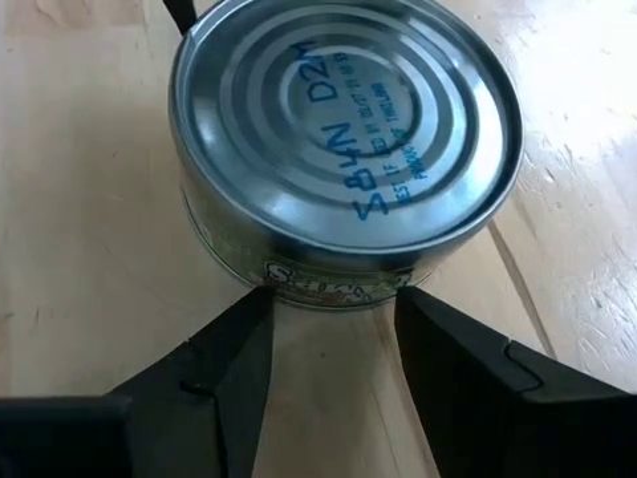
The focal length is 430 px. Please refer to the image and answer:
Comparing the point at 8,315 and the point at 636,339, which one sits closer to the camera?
the point at 8,315

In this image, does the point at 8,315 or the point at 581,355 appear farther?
the point at 581,355

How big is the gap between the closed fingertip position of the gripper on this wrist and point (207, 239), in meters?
0.040

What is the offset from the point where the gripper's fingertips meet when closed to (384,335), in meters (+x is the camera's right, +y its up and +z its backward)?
(0.011, -0.008, -0.009)

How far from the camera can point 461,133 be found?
10.0 centimetres

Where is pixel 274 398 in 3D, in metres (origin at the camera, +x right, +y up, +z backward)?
(-0.011, -0.040, -0.107)

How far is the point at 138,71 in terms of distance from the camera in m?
0.141

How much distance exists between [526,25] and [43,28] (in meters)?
0.184

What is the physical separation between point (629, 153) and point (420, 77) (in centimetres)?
10.5

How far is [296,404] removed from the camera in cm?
10.7

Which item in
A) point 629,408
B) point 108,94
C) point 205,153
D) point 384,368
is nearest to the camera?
point 629,408

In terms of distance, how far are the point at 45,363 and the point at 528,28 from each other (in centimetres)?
20.8

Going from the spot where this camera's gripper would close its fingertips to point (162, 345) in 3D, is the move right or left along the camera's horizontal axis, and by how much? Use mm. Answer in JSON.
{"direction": "left", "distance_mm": 46}

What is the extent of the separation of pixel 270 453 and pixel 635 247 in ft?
0.429

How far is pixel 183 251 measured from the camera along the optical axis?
118 millimetres

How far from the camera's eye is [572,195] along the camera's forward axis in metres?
0.148

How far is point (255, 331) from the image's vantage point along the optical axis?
0.264 ft

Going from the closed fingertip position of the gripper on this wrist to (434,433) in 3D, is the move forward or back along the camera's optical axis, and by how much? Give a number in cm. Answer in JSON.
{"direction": "back", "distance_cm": 2.4}

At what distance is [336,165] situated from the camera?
0.305 feet

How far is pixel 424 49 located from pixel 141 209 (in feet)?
0.285

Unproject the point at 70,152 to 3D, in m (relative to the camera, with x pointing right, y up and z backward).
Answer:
(-0.074, 0.026, -0.125)

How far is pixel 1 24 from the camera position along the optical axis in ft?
0.458

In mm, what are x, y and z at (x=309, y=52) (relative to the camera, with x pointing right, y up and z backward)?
(-2, 45, -103)

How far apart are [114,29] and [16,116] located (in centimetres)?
4.5

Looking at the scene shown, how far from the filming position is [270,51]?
3.97 inches

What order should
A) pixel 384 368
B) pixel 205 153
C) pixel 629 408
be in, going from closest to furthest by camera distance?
pixel 629 408
pixel 205 153
pixel 384 368

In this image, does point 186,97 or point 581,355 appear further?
point 581,355
